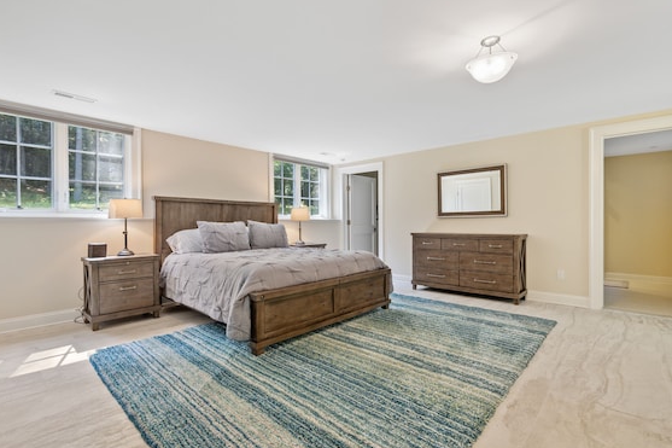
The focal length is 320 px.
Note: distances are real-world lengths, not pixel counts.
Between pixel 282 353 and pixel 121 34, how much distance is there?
7.92 feet

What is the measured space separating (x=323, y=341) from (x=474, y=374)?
1181mm

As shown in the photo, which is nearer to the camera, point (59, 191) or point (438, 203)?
point (59, 191)

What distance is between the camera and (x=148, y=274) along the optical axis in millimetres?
3426

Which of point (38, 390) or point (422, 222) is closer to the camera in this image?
point (38, 390)

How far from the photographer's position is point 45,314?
128 inches

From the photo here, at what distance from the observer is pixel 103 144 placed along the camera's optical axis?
3.71 meters

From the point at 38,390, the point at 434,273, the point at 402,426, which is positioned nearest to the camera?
the point at 402,426

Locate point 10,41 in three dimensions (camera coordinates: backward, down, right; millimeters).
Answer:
(-2096, -1180, -2110)

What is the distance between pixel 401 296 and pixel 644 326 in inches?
96.2

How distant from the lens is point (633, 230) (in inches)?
209

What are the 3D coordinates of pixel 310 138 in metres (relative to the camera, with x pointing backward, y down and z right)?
(-4.52, -1.19, -0.35)

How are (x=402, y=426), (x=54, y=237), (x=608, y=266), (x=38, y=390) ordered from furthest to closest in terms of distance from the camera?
(x=608, y=266) → (x=54, y=237) → (x=38, y=390) → (x=402, y=426)

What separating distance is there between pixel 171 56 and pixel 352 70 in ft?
4.33

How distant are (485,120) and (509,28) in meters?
1.90

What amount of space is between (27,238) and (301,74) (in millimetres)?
3107

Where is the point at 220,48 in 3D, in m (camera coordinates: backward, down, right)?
(-2.23, -1.20, -0.79)

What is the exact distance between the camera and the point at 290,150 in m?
5.21

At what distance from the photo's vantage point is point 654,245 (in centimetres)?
511

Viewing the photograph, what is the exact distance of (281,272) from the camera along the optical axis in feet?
8.82

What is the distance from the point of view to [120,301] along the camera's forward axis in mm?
3205

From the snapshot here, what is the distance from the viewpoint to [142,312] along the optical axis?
132 inches
